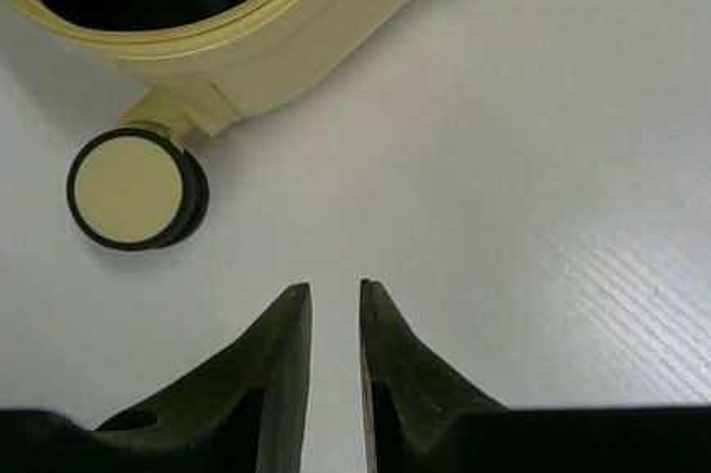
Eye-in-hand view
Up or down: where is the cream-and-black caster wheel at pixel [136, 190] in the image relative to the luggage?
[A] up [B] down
B
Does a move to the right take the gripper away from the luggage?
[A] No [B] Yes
B
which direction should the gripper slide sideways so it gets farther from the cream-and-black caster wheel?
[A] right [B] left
A
